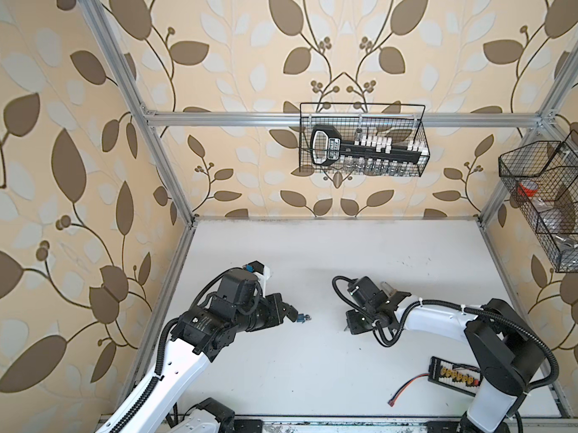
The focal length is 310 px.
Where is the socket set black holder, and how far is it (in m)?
(374, 150), 0.840 m
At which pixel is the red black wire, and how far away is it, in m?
(401, 389), 0.823 m
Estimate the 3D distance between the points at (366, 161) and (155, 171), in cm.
71.8
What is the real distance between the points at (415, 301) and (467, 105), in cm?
64.7
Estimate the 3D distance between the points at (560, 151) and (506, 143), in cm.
19.4
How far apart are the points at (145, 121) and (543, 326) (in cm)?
136.8
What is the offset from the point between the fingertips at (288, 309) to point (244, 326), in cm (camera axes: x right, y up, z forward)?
-6.9, -0.3, -15.3
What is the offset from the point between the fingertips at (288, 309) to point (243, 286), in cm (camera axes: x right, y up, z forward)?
-6.3, 7.8, -18.7
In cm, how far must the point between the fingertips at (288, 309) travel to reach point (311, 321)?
22.7
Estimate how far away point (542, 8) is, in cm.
74.0
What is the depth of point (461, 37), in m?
0.79
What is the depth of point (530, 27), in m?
0.77
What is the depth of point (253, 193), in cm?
117.2
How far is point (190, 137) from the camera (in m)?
1.00
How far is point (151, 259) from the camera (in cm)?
101.0
